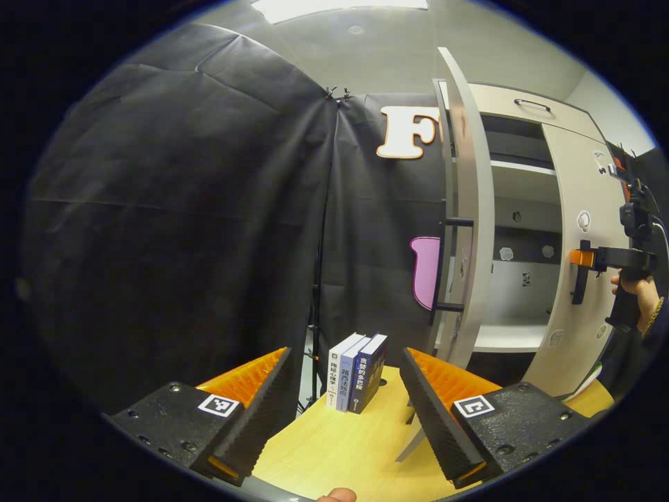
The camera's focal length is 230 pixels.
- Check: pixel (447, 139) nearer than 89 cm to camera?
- yes
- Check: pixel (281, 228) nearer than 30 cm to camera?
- no
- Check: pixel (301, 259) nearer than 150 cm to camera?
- yes
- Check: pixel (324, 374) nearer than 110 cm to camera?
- yes
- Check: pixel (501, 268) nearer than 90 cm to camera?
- yes
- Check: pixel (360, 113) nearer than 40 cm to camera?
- no
